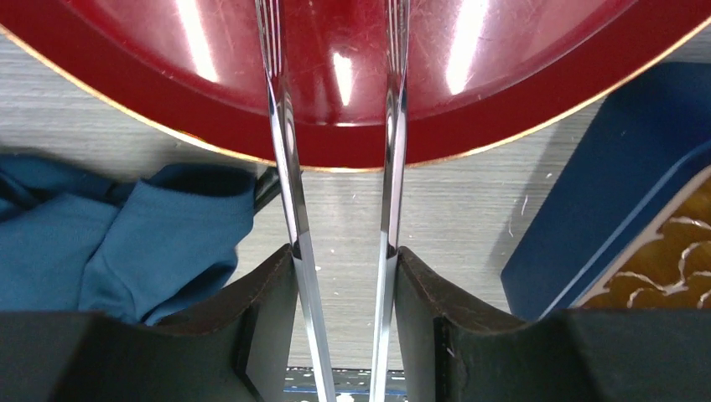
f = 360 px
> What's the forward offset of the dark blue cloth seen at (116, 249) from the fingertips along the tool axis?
approx. 34 millimetres
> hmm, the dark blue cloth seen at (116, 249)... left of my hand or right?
left
